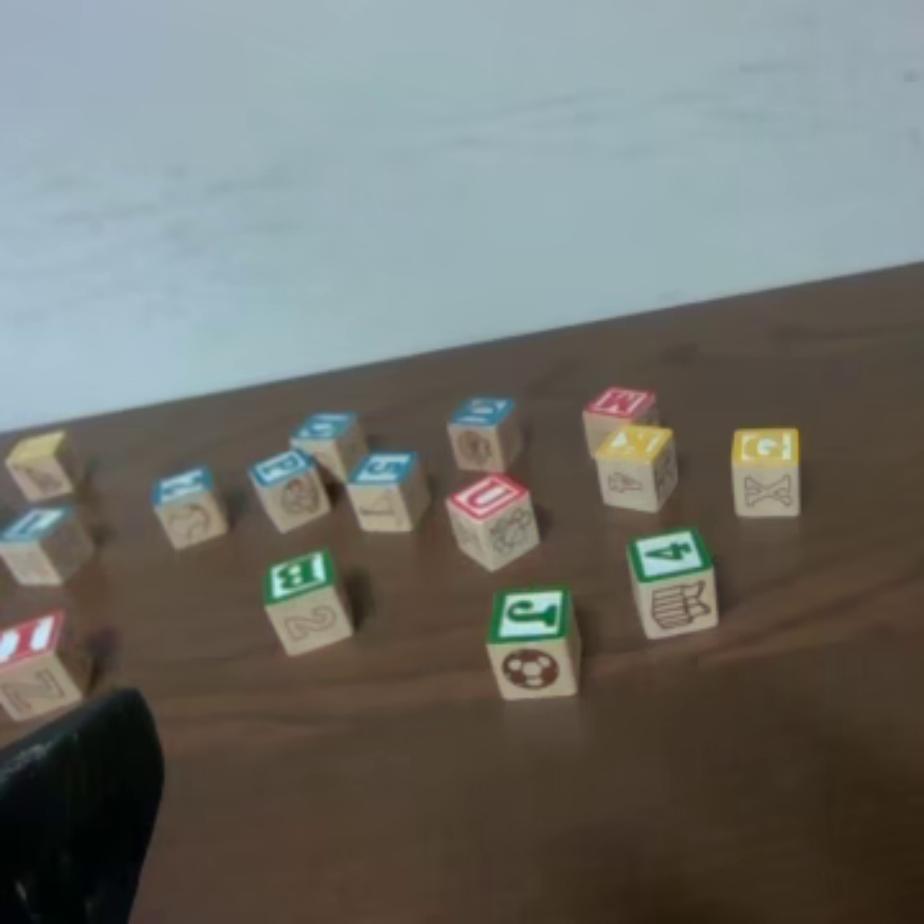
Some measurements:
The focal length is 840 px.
Projected onto the approach axis, the distance from the fingertips to the cube at (673,581) comes to 20 centimeters.
The lateral shift required before the jaws line up with the cube at (673,581) is 4 centimeters to the right.
